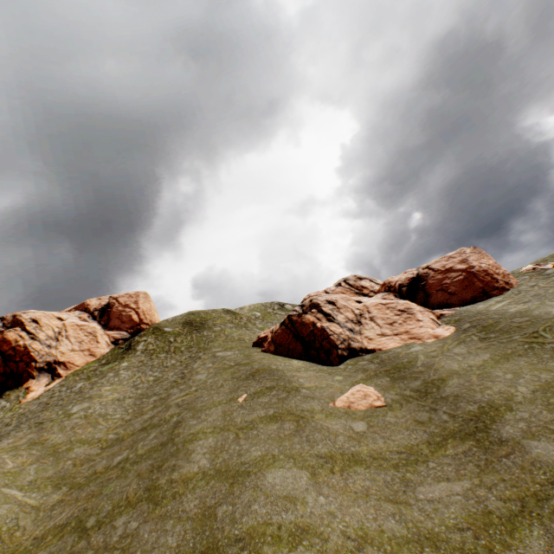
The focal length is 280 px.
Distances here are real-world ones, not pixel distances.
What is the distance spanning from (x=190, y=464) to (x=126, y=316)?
129 ft

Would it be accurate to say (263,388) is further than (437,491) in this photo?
Yes

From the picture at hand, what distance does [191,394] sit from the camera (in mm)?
21031

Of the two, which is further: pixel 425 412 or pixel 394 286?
pixel 394 286

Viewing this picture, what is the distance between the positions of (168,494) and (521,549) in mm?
11312

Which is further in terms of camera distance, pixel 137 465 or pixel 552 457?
pixel 137 465

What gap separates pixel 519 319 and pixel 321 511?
1656 cm

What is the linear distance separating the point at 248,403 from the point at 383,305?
15881 millimetres

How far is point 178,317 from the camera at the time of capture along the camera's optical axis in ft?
151

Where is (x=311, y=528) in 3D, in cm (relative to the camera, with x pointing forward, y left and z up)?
(823, -102, -747)

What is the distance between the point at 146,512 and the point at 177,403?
32.7 feet

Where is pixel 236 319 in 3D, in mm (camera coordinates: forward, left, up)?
(43031, 6253, -6656)

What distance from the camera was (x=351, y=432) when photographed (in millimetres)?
12812

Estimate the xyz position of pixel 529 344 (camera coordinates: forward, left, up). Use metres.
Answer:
(14.50, -13.21, -3.56)

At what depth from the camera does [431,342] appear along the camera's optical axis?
19312 mm

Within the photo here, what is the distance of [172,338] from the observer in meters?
38.0

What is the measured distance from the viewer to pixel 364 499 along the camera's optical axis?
30.2 feet

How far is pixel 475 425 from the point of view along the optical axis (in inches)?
427

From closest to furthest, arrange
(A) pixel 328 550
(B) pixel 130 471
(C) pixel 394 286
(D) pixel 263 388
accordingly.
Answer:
1. (A) pixel 328 550
2. (B) pixel 130 471
3. (D) pixel 263 388
4. (C) pixel 394 286

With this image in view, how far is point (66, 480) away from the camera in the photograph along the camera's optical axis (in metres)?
14.8

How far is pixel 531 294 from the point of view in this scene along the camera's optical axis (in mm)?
20297

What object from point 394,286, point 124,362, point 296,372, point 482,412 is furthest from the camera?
point 124,362

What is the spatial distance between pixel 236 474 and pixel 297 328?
16336 millimetres
